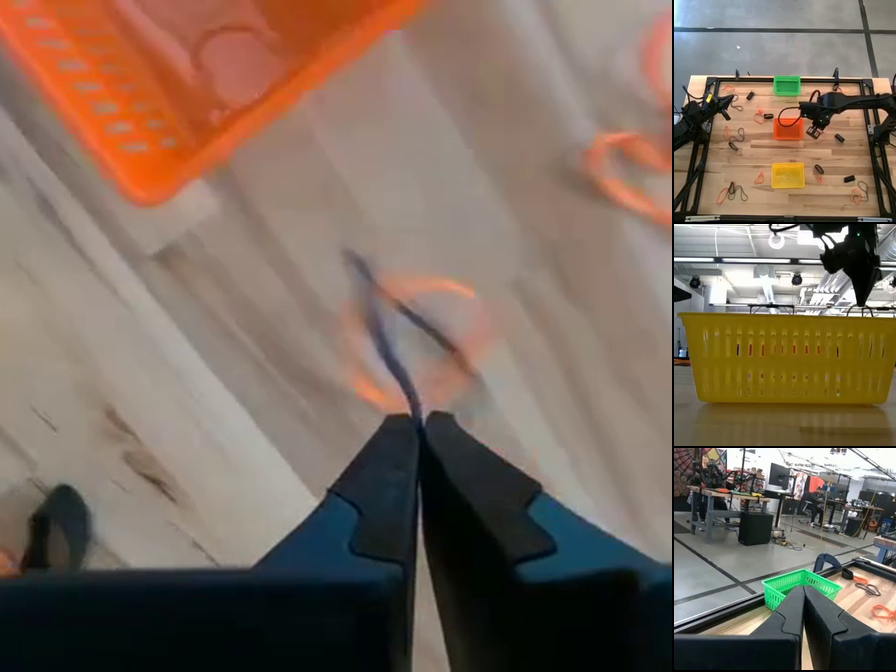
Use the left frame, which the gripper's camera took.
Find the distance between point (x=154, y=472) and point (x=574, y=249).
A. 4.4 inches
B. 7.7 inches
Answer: B. 7.7 inches
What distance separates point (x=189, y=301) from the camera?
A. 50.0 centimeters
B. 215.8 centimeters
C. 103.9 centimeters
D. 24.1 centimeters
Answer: D. 24.1 centimeters
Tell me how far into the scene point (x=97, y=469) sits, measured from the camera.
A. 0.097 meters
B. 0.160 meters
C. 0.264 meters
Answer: C. 0.264 meters
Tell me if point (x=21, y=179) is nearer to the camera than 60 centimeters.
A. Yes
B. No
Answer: A. Yes
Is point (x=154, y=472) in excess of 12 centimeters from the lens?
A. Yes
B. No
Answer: A. Yes
